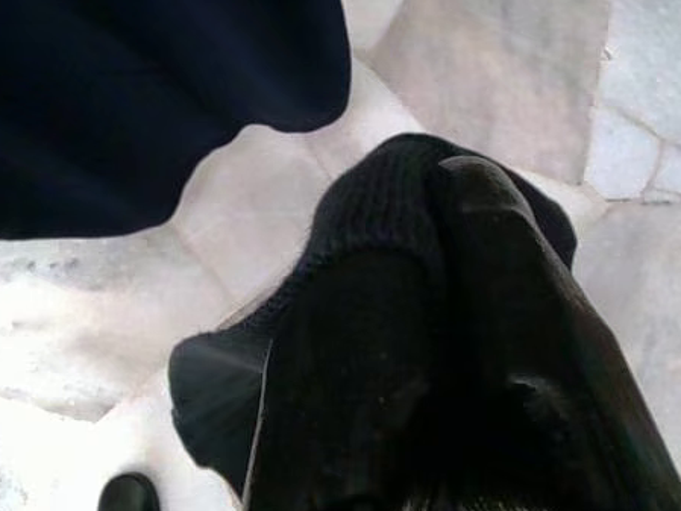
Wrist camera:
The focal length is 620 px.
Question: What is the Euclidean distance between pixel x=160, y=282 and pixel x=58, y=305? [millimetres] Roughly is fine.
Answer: Approximately 125 mm

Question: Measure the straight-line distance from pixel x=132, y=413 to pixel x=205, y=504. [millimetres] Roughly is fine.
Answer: Approximately 124 mm

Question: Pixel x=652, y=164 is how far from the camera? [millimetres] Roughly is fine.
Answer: Approximately 667 mm

